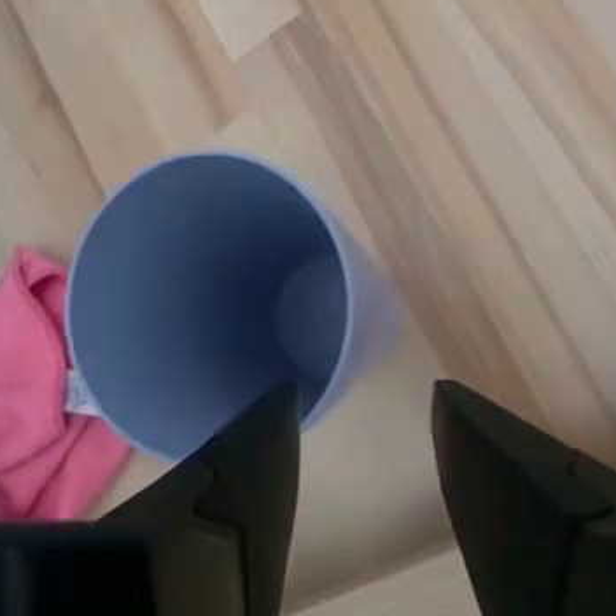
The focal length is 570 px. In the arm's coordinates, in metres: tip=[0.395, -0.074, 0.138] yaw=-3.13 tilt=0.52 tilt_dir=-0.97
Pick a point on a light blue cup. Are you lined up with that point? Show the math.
Light blue cup: pixel (233, 300)
Spot straight below the gripper: (447, 369)
Error right in the image ~ -0.076 m
Error up in the image ~ 0.027 m
Image right, in the arm's axes = (cos(yaw), sin(yaw)) = (cos(-3.13), sin(-3.13)) = (-1.000, -0.012)
Image up, in the arm's axes = (-sin(yaw), cos(yaw)) = (0.012, -1.000)
Move = error right * image right + error up * image up = -0.076 * (-1.000, -0.012) + 0.027 * (0.012, -1.000) = (0.076, -0.026) m
New position = tip + move = (0.395, -0.074) + (0.076, -0.026) = (0.471, -0.100) m
Length of the move = sqrt(0.076**2 + (-0.026)**2) = 0.080 m
Lined up (within 0.02 m)? 0.080 >= 0.02, so no
